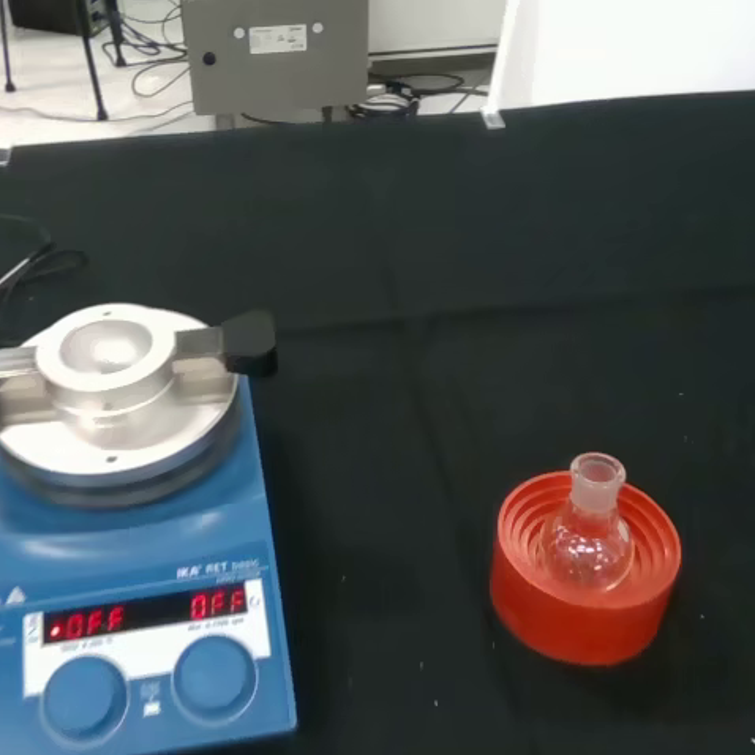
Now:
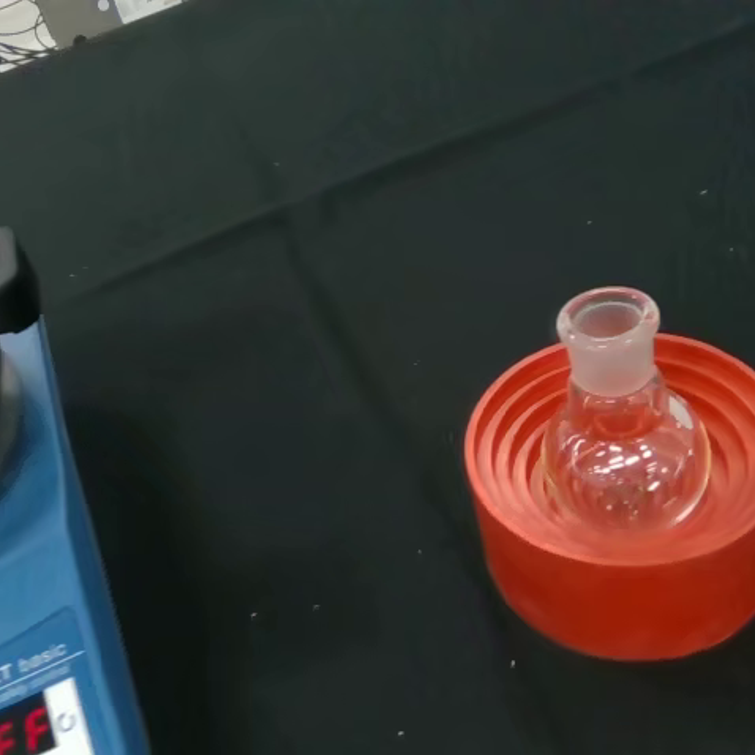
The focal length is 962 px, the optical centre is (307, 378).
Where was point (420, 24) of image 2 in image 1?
[522, 202]
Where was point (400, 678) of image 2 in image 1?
[426, 635]
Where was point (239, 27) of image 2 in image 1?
[388, 157]
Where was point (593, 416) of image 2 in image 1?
[575, 519]
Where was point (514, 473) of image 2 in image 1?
[521, 538]
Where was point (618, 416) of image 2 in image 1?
[589, 523]
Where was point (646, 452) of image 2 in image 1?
[599, 547]
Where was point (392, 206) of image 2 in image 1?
[475, 338]
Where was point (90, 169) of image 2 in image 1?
[264, 240]
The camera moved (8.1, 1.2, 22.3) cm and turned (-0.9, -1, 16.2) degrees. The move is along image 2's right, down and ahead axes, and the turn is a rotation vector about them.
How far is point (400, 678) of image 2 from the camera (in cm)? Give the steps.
In image 1: (426, 635)
Lens distortion: small
Corrected for the turn = (426, 635) rotated by (0.9, 1, -16.2) degrees = (507, 574)
Parallax in x = 507 - 400 = 107 px
Pixels from centre = 507 - 307 = 200 px
Depth = (focal length · move right - pixels from centre · move ahead) / parallax = (962 · 8.1 - 200 · 22.3) / 107 = (7792.2 - 4460) / 107 = 3332.2 / 107 = 31.1 cm
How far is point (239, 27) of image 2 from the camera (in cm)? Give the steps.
In image 1: (388, 157)
Lens distortion: small
Corrected for the turn = (388, 157) rotated by (0.9, 1, -16.2) degrees = (338, 125)
Parallax in x = 338 - 239 = 99 px
Pixels from centre = 338 - 307 = 31 px
Depth = (focal length · move right - pixels from centre · move ahead) / parallax = (962 · 8.1 - 31 · 22.3) / 99 = (7792.2 - 691.3) / 99 = 7100.9 / 99 = 71.7 cm
